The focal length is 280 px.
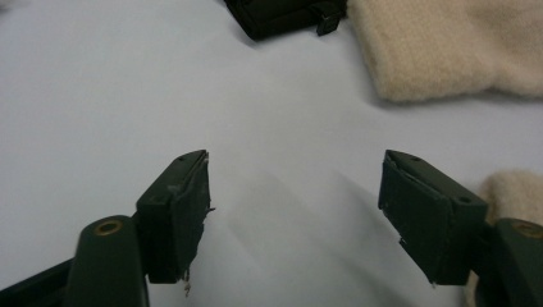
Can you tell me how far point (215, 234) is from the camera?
11.4cm

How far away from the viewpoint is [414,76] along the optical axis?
0.406 ft

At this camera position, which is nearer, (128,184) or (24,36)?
(128,184)

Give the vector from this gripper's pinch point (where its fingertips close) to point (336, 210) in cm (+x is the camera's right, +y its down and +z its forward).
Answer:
(1.8, 1.7, 0.3)

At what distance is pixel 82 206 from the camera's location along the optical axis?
4.89 inches

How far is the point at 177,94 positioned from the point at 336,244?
0.112 meters

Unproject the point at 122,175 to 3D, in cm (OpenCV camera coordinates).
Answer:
(-7.0, 1.1, 13.0)

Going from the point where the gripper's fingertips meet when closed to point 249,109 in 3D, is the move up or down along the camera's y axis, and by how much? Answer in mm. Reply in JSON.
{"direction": "up", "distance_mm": 29}

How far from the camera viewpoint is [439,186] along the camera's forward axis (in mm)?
70

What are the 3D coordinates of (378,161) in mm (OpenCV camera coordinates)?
(48, 4, 124)

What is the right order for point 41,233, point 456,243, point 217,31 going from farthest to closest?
point 217,31 → point 41,233 → point 456,243

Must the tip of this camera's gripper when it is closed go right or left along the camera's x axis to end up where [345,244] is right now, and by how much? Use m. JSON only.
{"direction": "right", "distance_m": 0.020}

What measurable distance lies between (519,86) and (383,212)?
90mm

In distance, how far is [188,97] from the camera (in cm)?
15.0

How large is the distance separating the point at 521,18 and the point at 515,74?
2.8 cm

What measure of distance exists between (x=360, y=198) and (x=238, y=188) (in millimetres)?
52

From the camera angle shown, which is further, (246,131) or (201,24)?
(201,24)

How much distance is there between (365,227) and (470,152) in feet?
0.198

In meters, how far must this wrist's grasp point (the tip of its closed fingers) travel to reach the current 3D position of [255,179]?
0.020

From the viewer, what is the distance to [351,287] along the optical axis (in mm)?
101

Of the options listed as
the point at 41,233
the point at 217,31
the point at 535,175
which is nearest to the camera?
the point at 535,175

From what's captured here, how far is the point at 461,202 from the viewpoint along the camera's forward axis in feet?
0.205

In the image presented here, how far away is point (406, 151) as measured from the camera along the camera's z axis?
0.412 ft

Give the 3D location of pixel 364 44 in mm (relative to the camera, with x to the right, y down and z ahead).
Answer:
(50, -59, 149)

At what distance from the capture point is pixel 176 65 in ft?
0.535

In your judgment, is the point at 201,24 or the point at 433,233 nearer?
the point at 433,233

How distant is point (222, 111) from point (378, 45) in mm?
84
